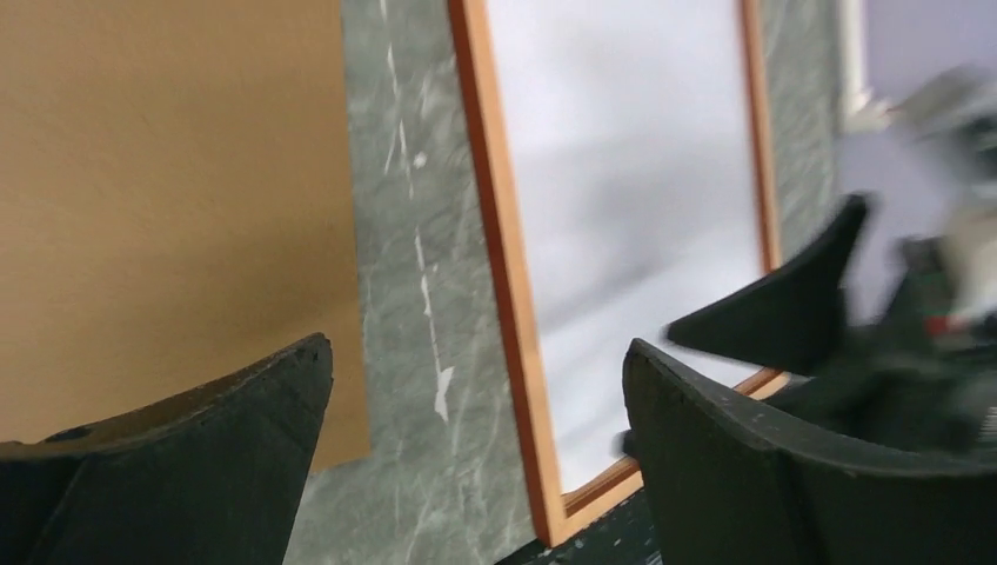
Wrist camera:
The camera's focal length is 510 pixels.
lateral correction for the plain white sheet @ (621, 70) - right
camera-to-plain white sheet distance - 38.3 cm
